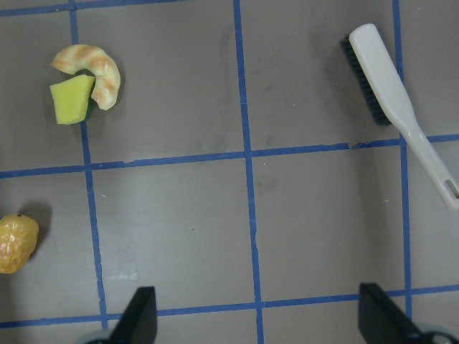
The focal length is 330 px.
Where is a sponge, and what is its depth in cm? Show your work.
Position in the image: (72, 100)
Opposite edges: (71, 78), (79, 121)
Size in pixels = sqrt((79 - 71)^2 + (121 - 78)^2) = 44 px
Physical size ≈ 6.2 cm
Depth = focal length * physical size / size in pixels = 330 * 6.2 / 44 = 46.5 cm
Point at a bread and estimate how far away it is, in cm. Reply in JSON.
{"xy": [97, 68], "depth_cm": 47.3}
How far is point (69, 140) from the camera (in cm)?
50.3
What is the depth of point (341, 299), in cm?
52.5
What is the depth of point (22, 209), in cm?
51.0
